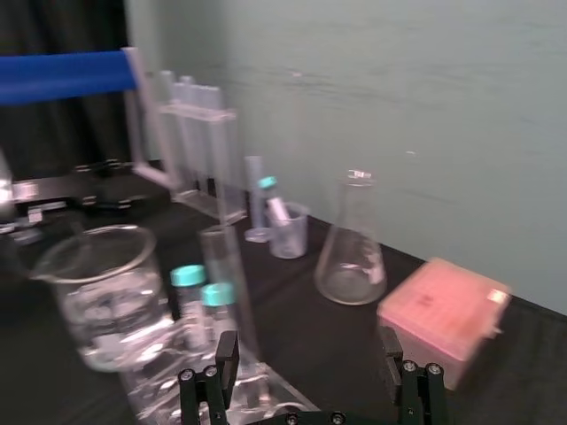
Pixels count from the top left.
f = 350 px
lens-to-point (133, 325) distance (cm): 32.1
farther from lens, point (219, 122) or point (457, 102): point (457, 102)
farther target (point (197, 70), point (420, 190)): point (197, 70)
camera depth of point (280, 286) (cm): 45.8
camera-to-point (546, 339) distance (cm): 36.2
